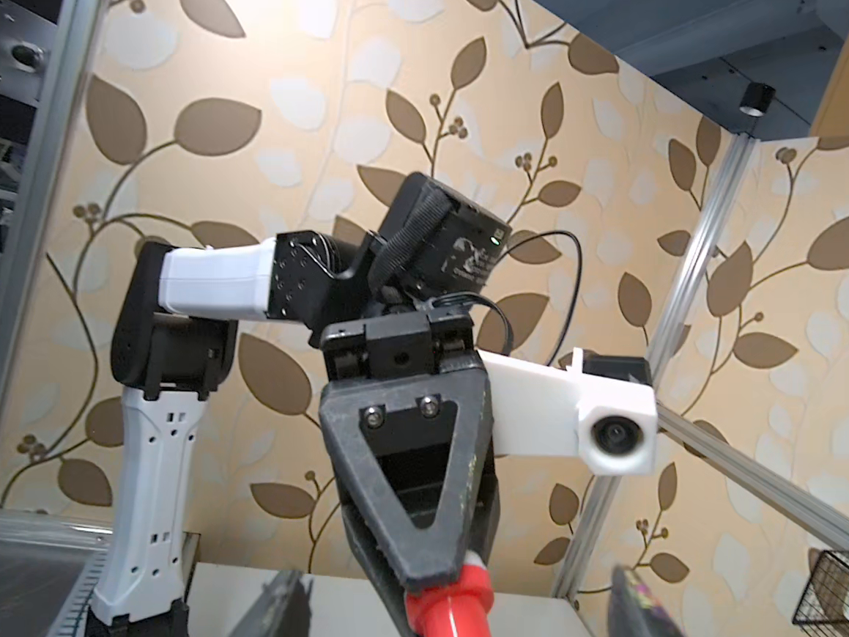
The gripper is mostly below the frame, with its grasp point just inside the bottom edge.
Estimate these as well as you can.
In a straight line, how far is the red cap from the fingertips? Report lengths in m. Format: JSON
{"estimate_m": 0.059}
